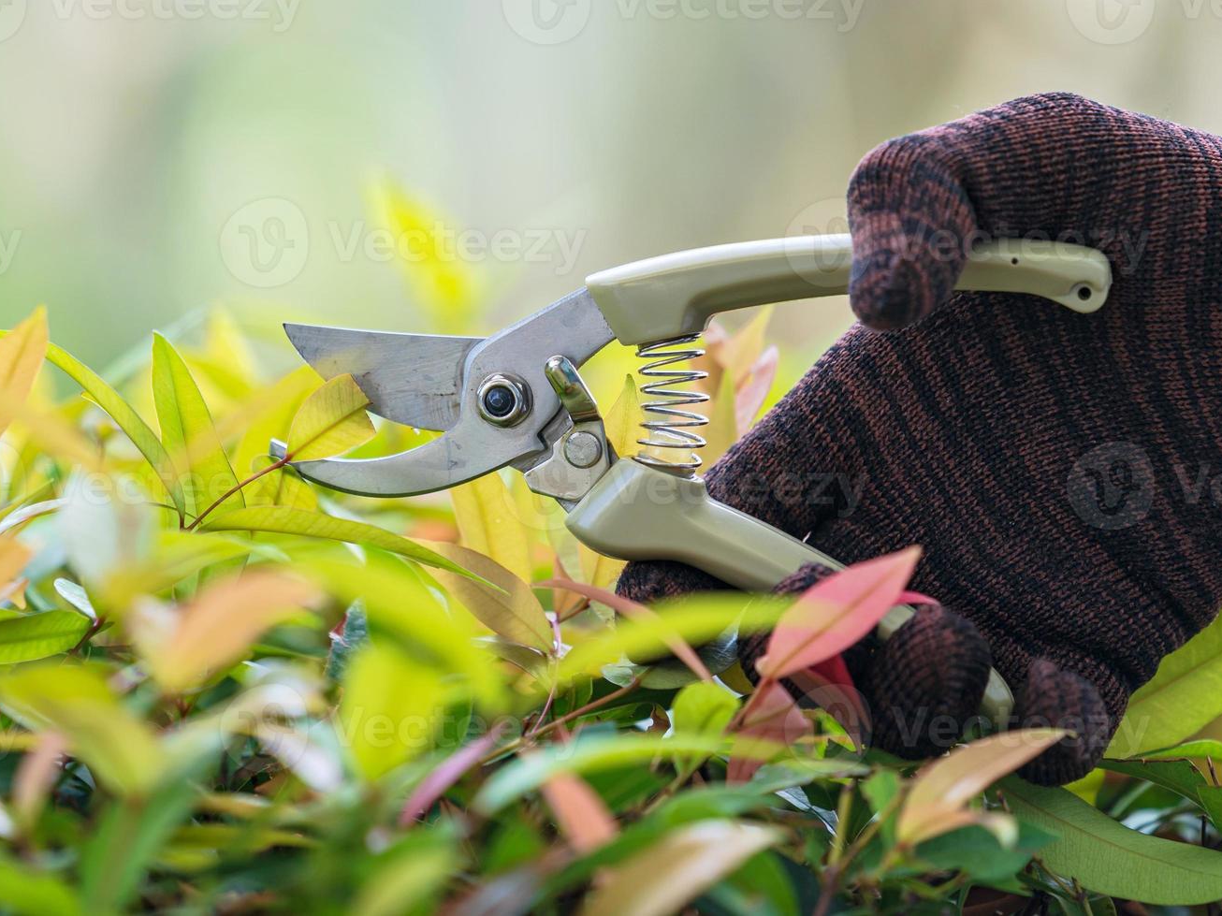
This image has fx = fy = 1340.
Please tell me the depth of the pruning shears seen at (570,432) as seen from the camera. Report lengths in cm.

30.8 cm

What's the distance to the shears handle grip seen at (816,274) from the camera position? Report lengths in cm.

29.4 cm

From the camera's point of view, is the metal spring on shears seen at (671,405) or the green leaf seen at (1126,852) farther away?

the metal spring on shears

